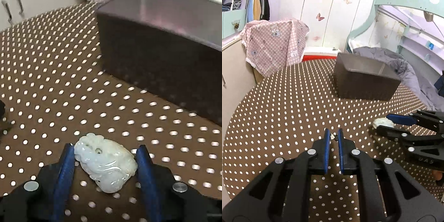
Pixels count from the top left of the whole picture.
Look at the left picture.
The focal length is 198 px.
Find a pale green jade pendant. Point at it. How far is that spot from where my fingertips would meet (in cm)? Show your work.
Where the fingertips would meet: at (105, 156), depth ≈ 12.9 cm
Pale green jade pendant: at (105, 167), depth ≈ 11.1 cm
Forward = object depth − fingertip depth = 11.1 − 12.9 = -1.8 cm
Right of the fingertips ≈ -0.1 cm
Down from the fingertips ≈ 0.2 cm
Straight-line distance = √(forward² + right² + down²) = √((-1.8)² + (-0.1)² + 0.2²) = 1.8 cm
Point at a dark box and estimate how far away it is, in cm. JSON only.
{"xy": [175, 71], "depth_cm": 14.1}
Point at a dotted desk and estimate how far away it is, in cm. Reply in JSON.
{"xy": [73, 90], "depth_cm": 18.4}
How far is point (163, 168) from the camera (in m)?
0.095
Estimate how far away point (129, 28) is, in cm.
13.9
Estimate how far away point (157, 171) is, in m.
0.092
